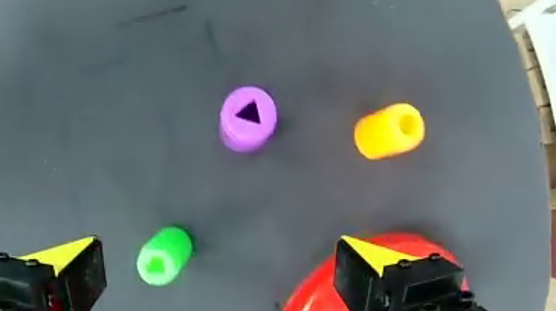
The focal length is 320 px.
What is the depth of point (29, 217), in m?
0.222
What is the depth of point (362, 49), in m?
0.234
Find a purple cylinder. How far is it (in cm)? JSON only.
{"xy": [246, 118], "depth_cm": 18.0}
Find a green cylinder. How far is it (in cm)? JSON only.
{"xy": [162, 258], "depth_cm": 16.4}
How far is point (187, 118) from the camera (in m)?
0.230
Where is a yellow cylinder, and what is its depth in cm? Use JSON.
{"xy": [393, 131], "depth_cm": 17.7}
